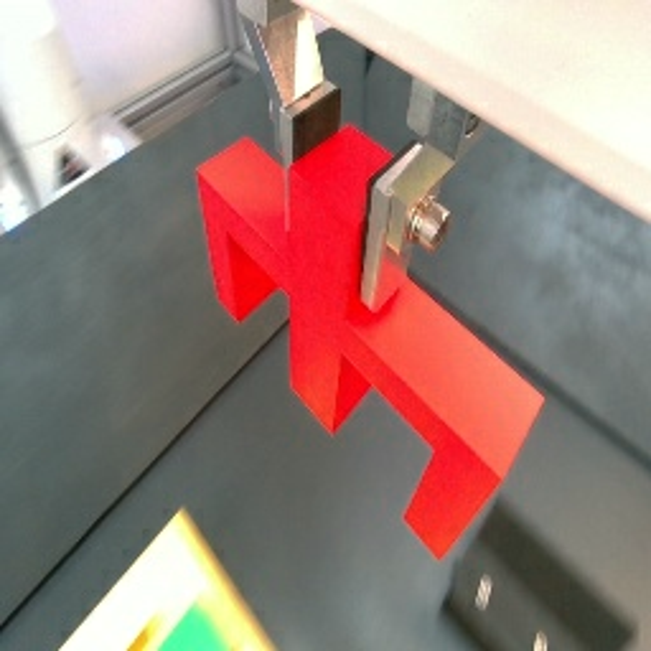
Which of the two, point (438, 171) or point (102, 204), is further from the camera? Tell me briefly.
That's point (102, 204).
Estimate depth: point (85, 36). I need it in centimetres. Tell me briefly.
I'd estimate 69.6 centimetres.
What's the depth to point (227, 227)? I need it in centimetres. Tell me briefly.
It's about 19.3 centimetres away.
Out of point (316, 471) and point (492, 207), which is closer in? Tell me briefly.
Point (316, 471) is closest.
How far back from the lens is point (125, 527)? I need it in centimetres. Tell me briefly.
Estimated at 38.4 centimetres.
